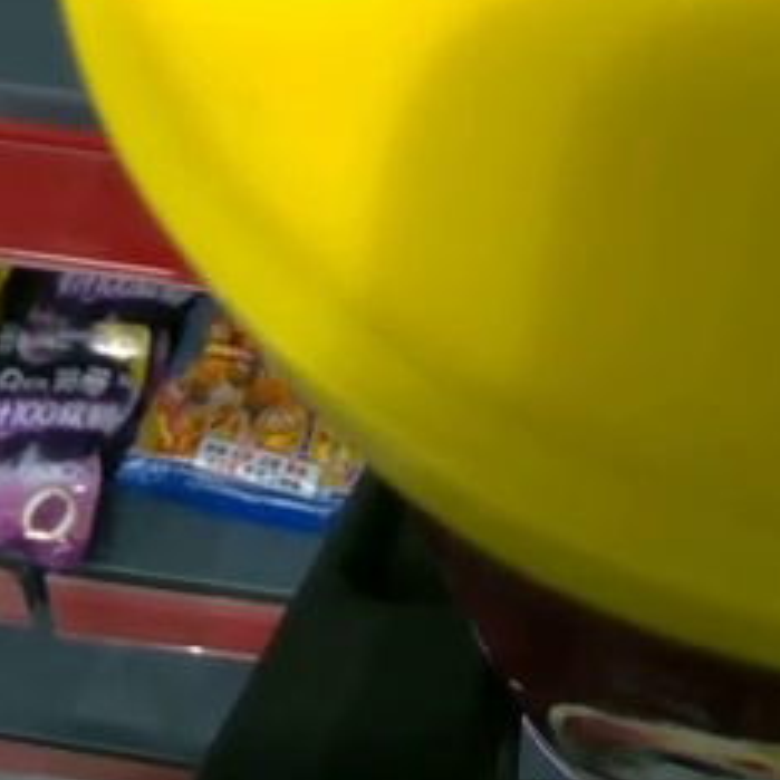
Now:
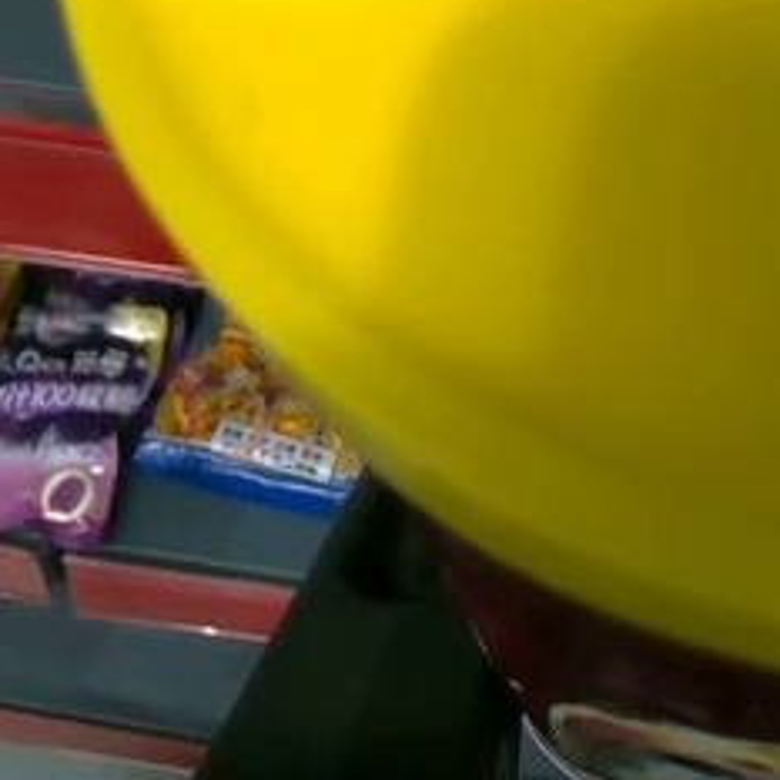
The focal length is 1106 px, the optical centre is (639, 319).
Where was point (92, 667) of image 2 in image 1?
[73, 693]
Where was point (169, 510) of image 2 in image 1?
[152, 528]
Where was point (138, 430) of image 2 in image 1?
[121, 447]
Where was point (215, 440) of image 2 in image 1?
[199, 456]
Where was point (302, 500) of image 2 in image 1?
[288, 516]
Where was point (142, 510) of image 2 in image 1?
[125, 528]
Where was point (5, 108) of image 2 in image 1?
out of view
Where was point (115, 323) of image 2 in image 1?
[97, 340]
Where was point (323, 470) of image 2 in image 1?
[307, 485]
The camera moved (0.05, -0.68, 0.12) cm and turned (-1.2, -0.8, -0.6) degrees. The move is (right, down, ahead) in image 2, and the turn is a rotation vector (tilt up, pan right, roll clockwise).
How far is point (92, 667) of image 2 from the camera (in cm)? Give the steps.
Match in image 1: (73, 693)
Lens distortion: small
Without the rotation = (73, 693) rotated by (1.2, 0.8, 0.6) degrees = (92, 659)
Shift in y = 659 − 667 = -8 px, too small to triangulate
Estimated depth ≈ 98.9 cm
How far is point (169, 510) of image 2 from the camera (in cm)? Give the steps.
Match in image 1: (152, 528)
Lens distortion: small
Without the rotation = (152, 528) rotated by (1.2, 0.8, 0.6) degrees = (170, 498)
Shift in y = 498 − 510 = -12 px
Pixels from centre = 498 − 319 = 179 px
Depth = (focal length × move down − pixels from centre × move ahead) / shift = (1106 × (-0.68) − 179 × 0.12) / (-12) = (-752.08 − 21.48) / (-12) = -773.56 / (-12) = 64.5 cm
